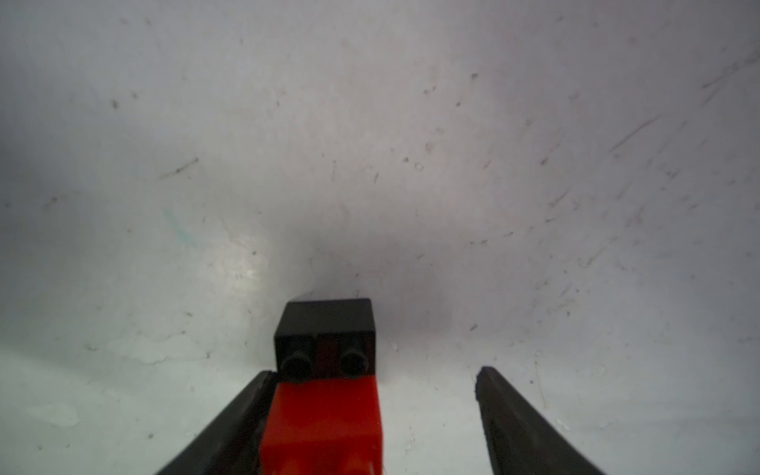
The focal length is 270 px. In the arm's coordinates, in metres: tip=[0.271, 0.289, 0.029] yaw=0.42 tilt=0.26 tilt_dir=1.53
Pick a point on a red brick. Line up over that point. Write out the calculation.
Red brick: at (325, 424)
Going straight down, the gripper lands at: (376, 384)
Error right in the image ~ -0.016 m
Error up in the image ~ 0.007 m (as if seen from straight overhead; perspective puts the point's pixel below the landing spot)
Image right, in the arm's axes = (cos(yaw), sin(yaw)) = (cos(0.42), sin(0.42)) = (0.913, 0.408)
Image up, in the arm's axes = (-sin(yaw), cos(yaw)) = (-0.408, 0.913)
Move = error right * image right + error up * image up = -0.016 * (0.913, 0.408) + 0.007 * (-0.408, 0.913) = (-0.017, 0.000) m
Target = tip + move = (0.271, 0.289) + (-0.017, 0.000) = (0.254, 0.289) m
Distance to move = sqrt((-0.017)**2 + 0.000**2) = 0.017 m
Lined up already (within 0.02 m)? 0.017 < 0.02, so yes
